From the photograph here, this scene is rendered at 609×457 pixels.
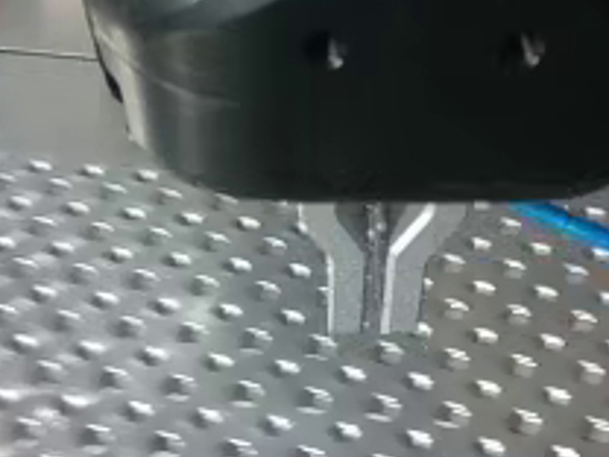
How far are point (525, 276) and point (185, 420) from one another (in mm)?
120

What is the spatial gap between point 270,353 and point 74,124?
134mm

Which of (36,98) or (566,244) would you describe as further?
(36,98)

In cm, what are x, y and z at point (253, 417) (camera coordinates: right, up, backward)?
(-1.5, -5.4, -25.3)

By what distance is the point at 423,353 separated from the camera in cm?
26.9

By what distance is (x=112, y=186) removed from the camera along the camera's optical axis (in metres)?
0.322

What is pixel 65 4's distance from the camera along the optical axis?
40.6 centimetres

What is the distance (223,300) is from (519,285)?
9.6 cm

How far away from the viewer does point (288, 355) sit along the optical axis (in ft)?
0.879

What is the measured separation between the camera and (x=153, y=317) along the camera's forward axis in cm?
27.8

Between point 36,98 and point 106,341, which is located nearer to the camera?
point 106,341

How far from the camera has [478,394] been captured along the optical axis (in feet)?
0.847

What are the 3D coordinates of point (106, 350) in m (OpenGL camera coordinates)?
(-0.060, -0.037, -0.270)

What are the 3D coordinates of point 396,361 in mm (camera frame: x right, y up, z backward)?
(28, -40, -267)

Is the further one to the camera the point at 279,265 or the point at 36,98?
the point at 36,98

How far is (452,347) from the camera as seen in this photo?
270 millimetres

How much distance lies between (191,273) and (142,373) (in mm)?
41

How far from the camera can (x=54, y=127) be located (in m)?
0.345

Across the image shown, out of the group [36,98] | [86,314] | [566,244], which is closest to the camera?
[86,314]

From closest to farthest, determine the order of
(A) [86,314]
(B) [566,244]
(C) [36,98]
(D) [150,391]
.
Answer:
(D) [150,391] → (A) [86,314] → (B) [566,244] → (C) [36,98]

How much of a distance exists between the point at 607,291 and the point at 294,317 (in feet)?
0.333

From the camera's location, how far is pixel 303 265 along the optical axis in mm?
295

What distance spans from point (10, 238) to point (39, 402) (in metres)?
0.070
